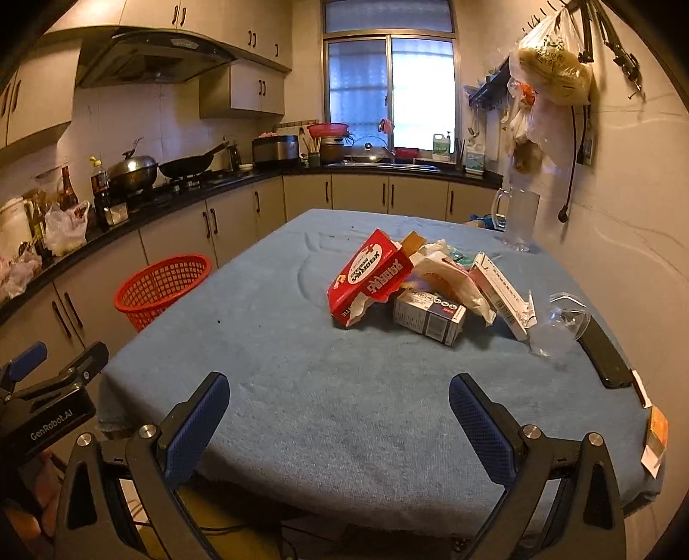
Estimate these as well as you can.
closer: the point at x=283, y=183 or the point at x=383, y=447: The point at x=383, y=447
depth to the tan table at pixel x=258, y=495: Not in frame
blue-covered table position in the image: x=344, y=387
the point at x=474, y=139 camera distance: 58.5 inches
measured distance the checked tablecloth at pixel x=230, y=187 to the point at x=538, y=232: Not in view
the torn red carton depth estimate: 11.1 inches
camera-to-white box at pixel x=500, y=293 distance: 10.6 inches
